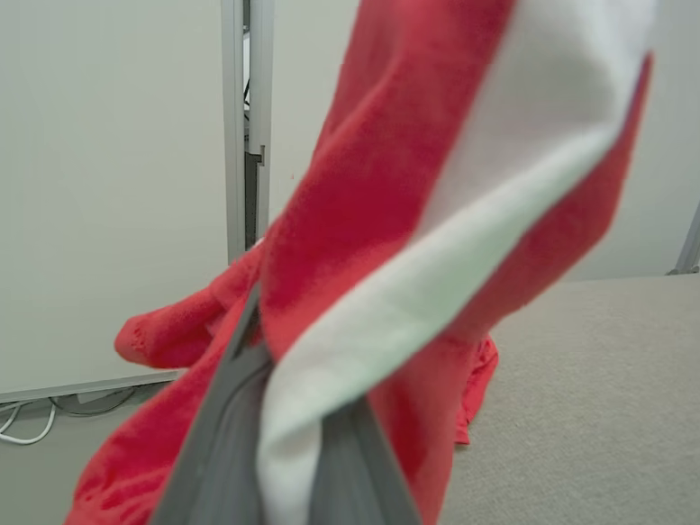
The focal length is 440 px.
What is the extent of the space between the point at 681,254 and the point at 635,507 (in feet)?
3.595

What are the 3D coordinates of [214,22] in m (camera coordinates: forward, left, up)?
(0.620, 0.195, 0.347)

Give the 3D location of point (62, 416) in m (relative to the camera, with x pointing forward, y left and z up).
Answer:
(0.765, 0.545, -0.294)

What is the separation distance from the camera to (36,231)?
0.627 m

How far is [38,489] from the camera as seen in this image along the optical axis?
2.040 ft

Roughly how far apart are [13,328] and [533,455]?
0.771 metres

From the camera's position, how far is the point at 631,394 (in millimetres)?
383

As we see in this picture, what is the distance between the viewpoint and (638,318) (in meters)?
0.520

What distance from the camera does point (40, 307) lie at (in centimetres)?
67.0

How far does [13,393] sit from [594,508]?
2.830ft

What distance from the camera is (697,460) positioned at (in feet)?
1.056

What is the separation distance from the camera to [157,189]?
0.674m

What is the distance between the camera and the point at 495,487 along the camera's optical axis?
0.289 m

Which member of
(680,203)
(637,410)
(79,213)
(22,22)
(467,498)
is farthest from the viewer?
(680,203)

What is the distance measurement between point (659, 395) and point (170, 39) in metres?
0.699

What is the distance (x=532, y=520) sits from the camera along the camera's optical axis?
270 millimetres

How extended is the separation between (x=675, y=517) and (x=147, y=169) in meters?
0.703

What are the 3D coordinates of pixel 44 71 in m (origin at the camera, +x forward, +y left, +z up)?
(0.558, 0.421, 0.266)

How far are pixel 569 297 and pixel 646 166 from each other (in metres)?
0.616

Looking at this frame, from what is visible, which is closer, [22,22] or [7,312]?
[22,22]

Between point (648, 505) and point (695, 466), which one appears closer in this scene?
point (648, 505)

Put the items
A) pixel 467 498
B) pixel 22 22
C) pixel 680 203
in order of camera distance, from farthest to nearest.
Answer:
pixel 680 203, pixel 22 22, pixel 467 498

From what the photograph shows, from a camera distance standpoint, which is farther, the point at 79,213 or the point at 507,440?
the point at 79,213
